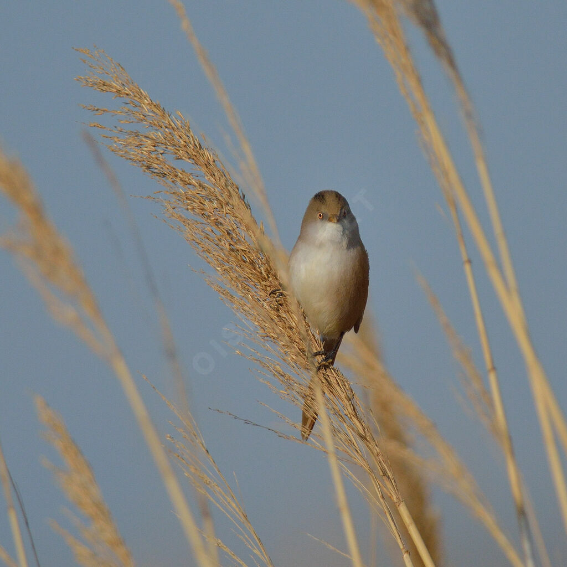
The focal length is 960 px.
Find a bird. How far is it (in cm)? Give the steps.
Position in the image: (329, 279)
Endpoints: (307, 439), (332, 190)
Size in the image = sqrt((332 - 307)^2 + (439 - 190)^2) = 250 px
True size: about 14.0 cm
Depth = focal length * true size / size in the image = 960 * 14.0 / 250 = 53.8 cm
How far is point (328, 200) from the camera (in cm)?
53.5
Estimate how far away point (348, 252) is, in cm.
53.6
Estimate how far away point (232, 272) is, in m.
0.428
